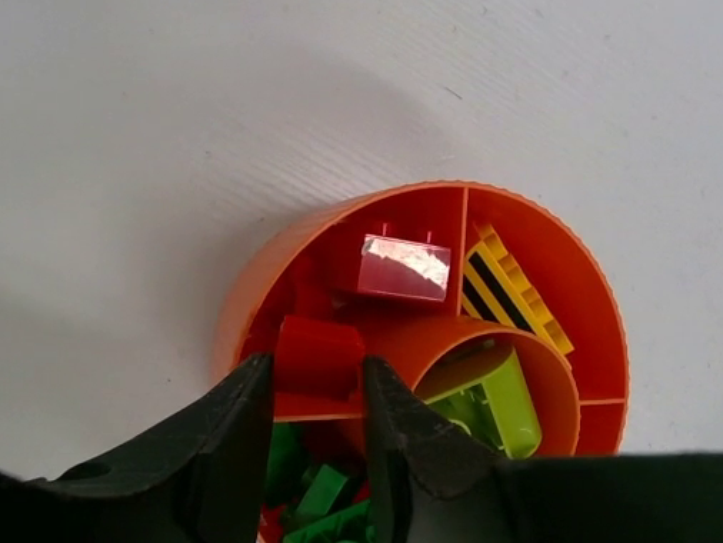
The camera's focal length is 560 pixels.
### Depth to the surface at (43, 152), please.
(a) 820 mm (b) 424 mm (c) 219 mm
c

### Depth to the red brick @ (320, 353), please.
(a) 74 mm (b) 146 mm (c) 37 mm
b

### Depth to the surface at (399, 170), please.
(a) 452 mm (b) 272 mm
b

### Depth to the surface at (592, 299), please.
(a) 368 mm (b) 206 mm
b

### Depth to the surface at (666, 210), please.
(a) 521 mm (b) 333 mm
b

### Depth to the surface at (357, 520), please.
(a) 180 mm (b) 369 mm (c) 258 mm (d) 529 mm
a

